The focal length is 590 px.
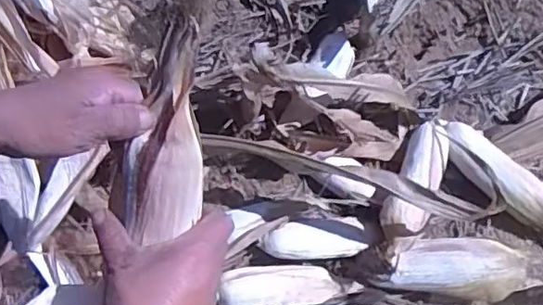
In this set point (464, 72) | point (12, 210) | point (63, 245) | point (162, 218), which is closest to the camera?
point (162, 218)

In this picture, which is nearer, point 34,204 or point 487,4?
point 34,204

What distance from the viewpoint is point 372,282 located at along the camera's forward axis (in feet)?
2.661

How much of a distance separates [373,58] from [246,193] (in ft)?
0.996

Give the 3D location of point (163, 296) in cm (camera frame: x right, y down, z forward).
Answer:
(-6.9, 9.2, 37.6)

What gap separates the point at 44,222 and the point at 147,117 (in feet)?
0.991

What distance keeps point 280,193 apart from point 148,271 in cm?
47.7

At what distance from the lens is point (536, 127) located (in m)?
0.919

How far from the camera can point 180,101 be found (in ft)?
1.279

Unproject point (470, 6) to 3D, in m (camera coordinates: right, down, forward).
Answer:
(0.325, -0.240, 0.981)

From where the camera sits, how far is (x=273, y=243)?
0.817 m

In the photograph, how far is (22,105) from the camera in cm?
36.0

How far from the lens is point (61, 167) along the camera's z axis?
2.117 feet

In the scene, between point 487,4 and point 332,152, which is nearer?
point 332,152

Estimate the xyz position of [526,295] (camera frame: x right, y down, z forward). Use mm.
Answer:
(345, 193, 828)

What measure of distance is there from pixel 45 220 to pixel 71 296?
8.24 inches

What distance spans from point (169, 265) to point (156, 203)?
4.2 centimetres

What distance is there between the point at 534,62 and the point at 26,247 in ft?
2.594

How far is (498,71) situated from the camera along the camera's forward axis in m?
0.933

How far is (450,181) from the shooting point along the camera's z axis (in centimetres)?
91.2

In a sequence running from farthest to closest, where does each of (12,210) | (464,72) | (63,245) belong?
(464,72), (63,245), (12,210)

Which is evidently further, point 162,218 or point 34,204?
point 34,204

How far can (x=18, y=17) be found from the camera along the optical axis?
27.95 inches
